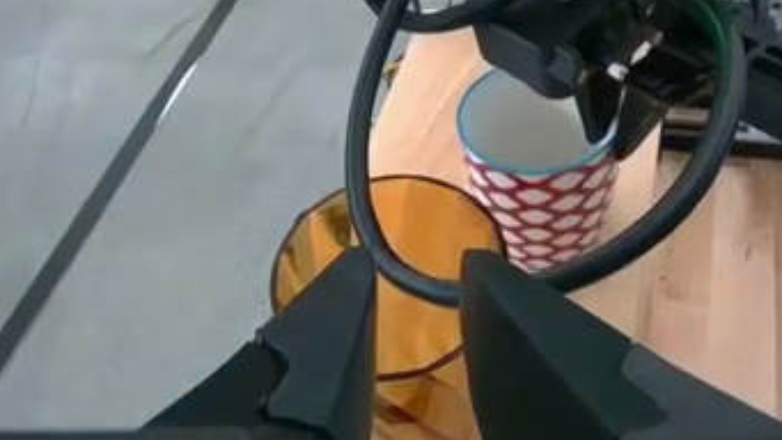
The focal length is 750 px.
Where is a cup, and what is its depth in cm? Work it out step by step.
Location: (540, 173)
Edges: (471, 179), (611, 152)
Span in the image = √((611 - 471)² + (179 - 152)²) = 143 px
True span ≈ 7.1 cm
Distance = focal length × true span / span in the image = 750 × 7.1 / 143 = 37.2 cm
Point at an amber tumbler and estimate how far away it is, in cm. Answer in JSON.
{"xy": [439, 225], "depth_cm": 30.7}
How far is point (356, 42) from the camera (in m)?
2.26
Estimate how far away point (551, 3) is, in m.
0.26
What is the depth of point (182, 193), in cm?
200.6
